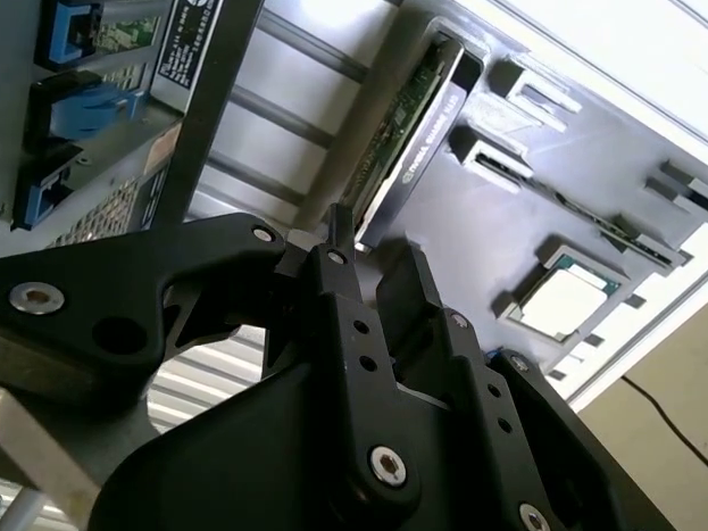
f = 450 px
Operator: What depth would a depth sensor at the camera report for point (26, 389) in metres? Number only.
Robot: 0.062
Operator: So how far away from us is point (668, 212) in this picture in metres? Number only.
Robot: 0.260
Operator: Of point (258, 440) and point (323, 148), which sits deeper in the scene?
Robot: point (323, 148)
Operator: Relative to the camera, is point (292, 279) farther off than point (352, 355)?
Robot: yes
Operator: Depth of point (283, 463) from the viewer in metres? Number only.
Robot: 0.064
